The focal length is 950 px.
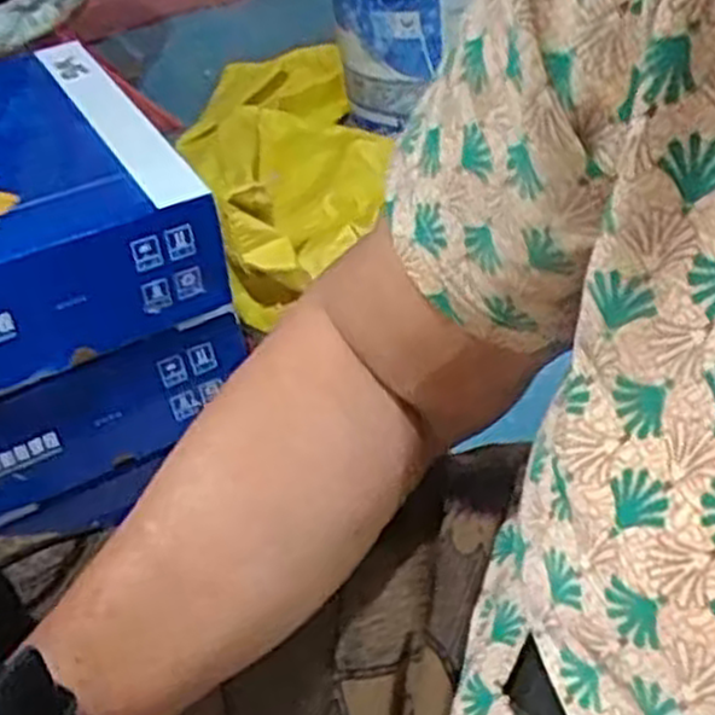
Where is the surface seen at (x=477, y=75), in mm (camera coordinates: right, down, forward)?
(36, -86, 298)

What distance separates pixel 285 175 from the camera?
5.075ft

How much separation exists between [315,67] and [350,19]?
338 millimetres

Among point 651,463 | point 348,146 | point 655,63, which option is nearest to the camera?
point 655,63

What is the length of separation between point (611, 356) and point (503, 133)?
7.5cm

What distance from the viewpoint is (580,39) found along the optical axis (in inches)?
10.04

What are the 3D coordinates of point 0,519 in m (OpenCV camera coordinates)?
(-0.332, 0.151, 0.870)

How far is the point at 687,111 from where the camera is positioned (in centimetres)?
23.2

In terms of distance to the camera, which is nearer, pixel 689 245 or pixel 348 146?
pixel 689 245

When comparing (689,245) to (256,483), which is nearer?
(689,245)

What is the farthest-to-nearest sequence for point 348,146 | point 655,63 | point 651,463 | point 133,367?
point 348,146, point 133,367, point 651,463, point 655,63

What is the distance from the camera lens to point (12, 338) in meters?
0.779

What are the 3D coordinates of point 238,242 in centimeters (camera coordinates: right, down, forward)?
(-15.4, -14.7, 123.8)

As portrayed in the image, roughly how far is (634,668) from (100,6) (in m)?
2.245

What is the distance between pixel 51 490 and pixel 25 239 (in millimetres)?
251

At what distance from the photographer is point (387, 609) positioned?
40.2cm

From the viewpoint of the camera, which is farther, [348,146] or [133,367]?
[348,146]

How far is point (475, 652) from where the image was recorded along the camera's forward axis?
1.205 feet

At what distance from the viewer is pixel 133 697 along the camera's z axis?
12.38 inches

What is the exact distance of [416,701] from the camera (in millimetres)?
386

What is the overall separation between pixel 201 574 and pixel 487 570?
132 mm

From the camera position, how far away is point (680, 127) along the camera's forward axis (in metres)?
0.233

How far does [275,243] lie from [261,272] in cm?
5.6
